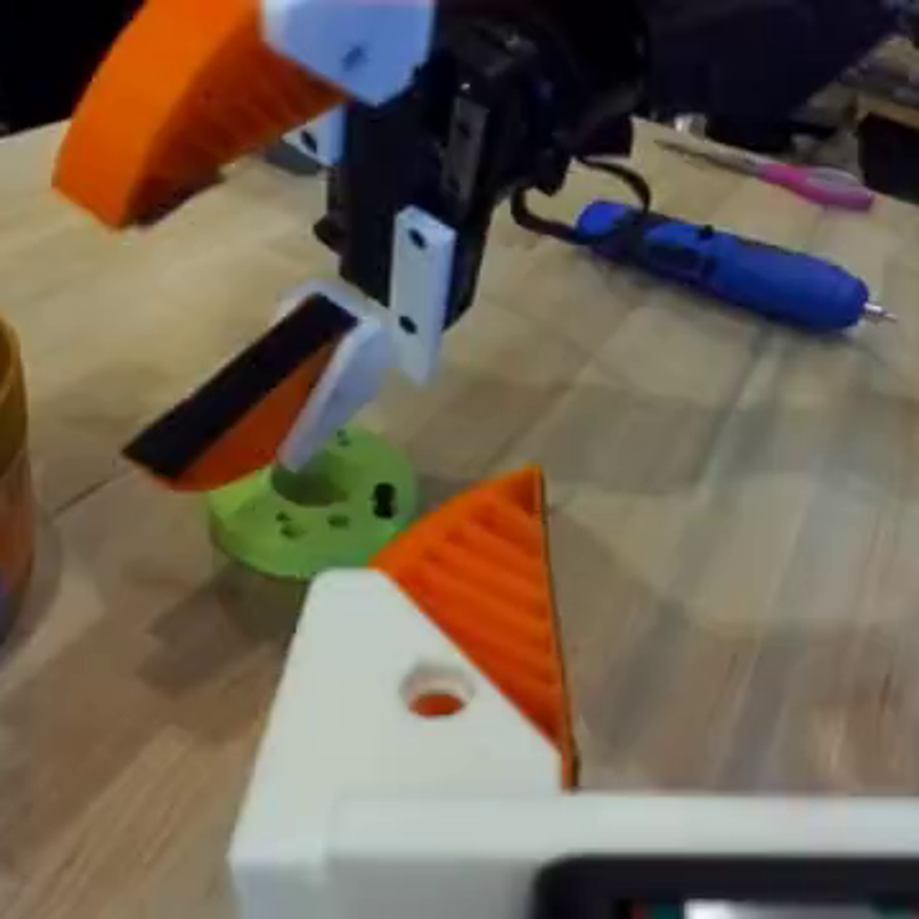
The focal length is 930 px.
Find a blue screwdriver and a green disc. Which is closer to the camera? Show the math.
Blue screwdriver: pixel (774, 282), depth ≈ 61.2 cm
Green disc: pixel (302, 522), depth ≈ 37.3 cm
Depths: 37.3 < 61.2
Answer: green disc
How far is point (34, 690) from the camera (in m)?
0.314
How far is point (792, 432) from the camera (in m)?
0.529
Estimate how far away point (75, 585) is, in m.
0.352
